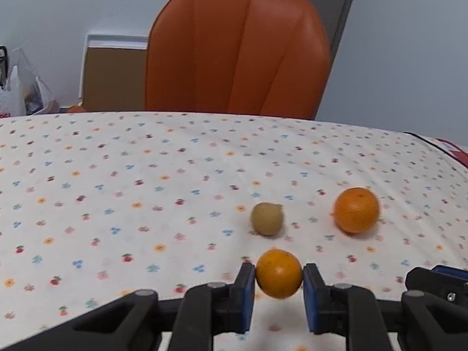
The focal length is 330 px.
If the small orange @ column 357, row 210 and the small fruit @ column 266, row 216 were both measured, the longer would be the small orange.
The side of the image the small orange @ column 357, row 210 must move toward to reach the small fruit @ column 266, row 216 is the left.
